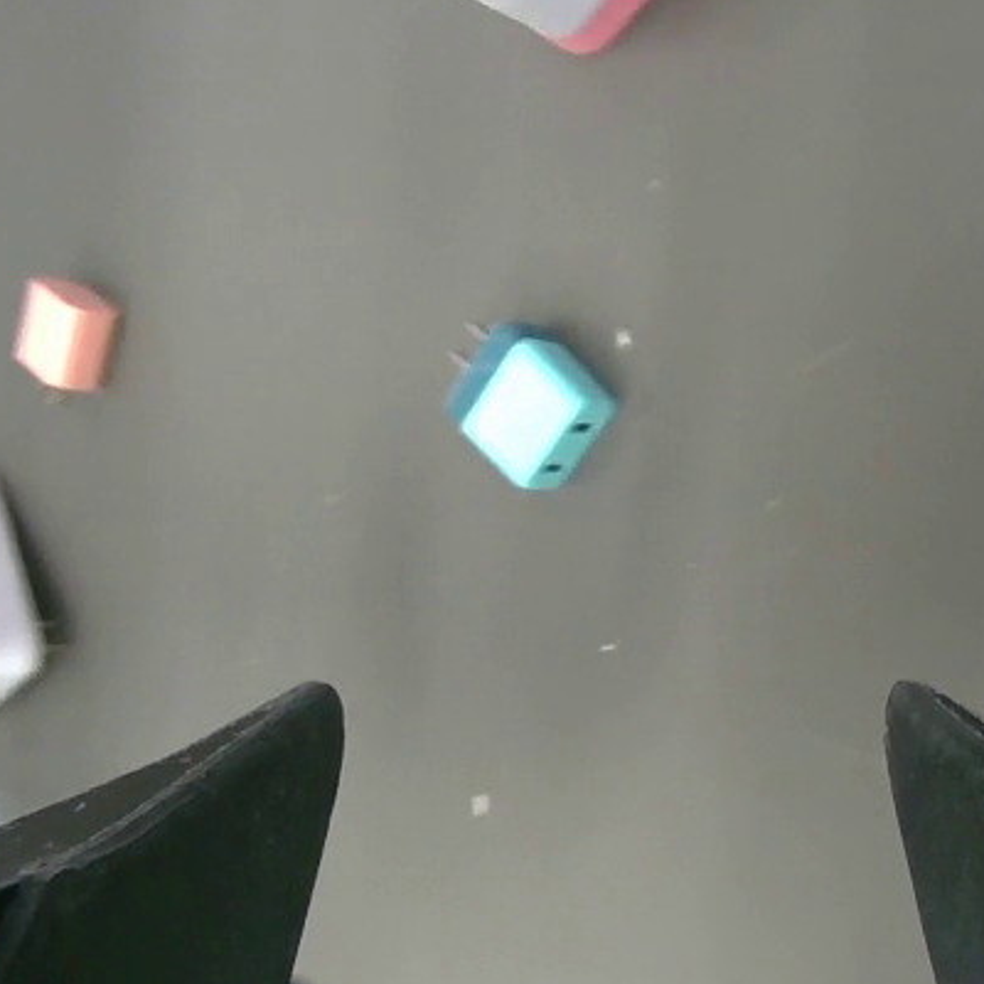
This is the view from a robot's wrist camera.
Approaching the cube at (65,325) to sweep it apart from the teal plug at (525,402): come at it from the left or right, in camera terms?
right
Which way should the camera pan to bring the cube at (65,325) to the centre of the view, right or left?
left
